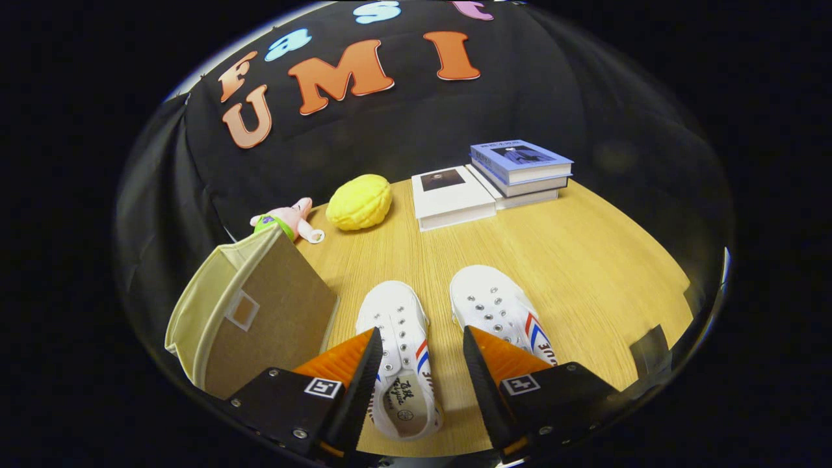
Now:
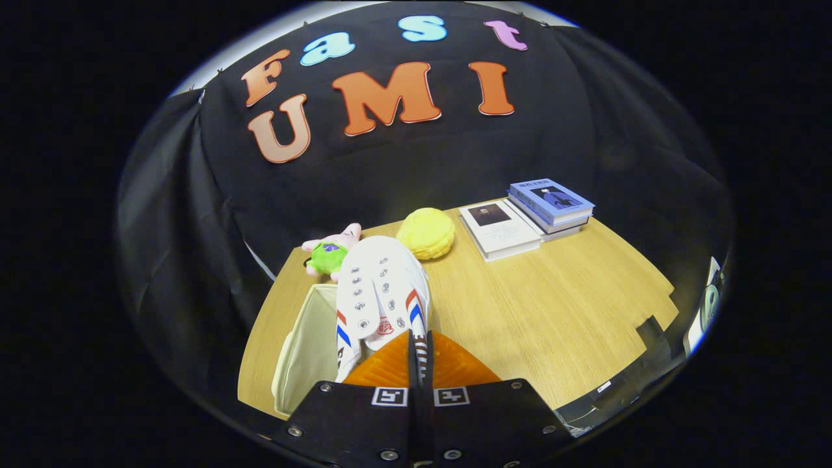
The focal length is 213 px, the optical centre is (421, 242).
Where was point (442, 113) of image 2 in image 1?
[396, 82]
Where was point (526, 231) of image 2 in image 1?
[478, 195]
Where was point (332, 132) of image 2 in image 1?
[290, 114]
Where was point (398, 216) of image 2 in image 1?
hidden
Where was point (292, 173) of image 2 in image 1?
[260, 157]
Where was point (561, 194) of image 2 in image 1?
[530, 152]
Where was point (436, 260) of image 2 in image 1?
[366, 231]
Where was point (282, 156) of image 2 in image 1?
[250, 142]
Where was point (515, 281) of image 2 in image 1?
[447, 254]
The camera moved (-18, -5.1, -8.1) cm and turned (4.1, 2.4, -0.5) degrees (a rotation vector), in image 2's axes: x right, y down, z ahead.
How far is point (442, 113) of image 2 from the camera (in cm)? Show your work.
In image 1: (396, 82)
Lens distortion: too large to triangulate
Depth ≈ 64.7 cm
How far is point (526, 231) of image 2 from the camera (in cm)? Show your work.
In image 1: (478, 195)
Lens distortion: too large to triangulate
Depth ≈ 52.7 cm
